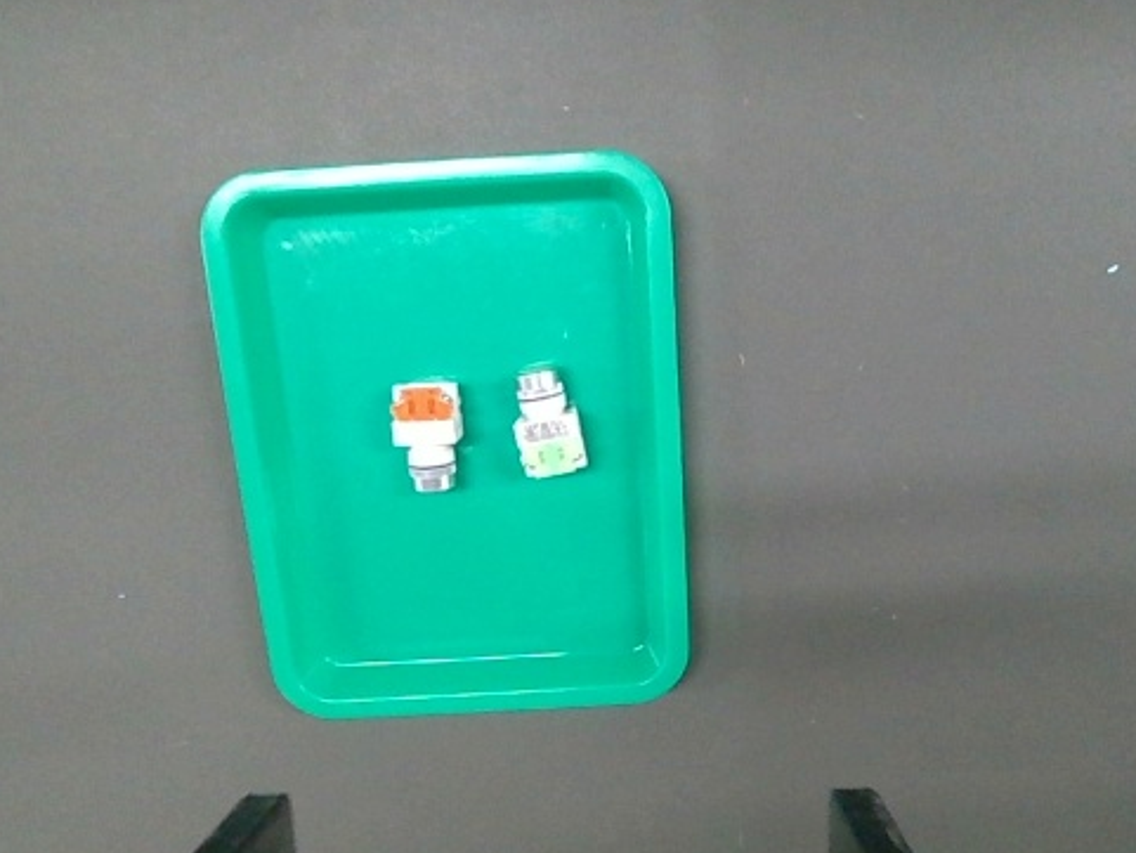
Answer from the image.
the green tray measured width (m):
0.264
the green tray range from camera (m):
0.593
